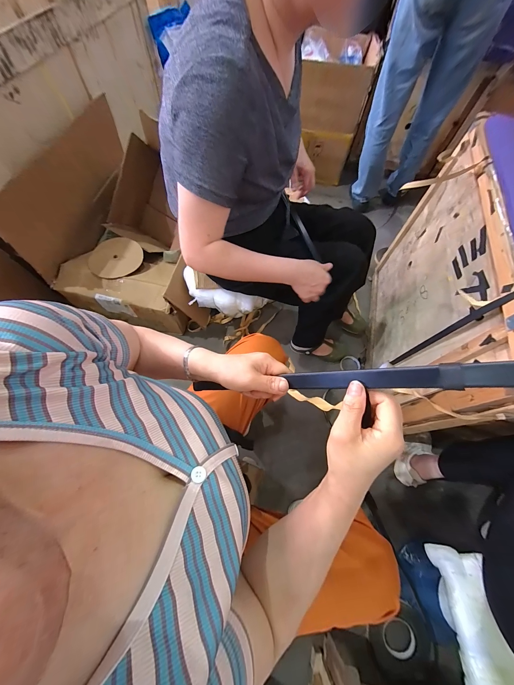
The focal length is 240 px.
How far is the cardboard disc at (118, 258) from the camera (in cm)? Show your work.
Opposite edges: (88, 258), (143, 258)
Real span ≈ 20.7 cm
Span in pixels = 143 - 88 = 55 px
Depth = focal length * real span / span in pixels = 240 * 20.7 / 55 = 90.3 cm
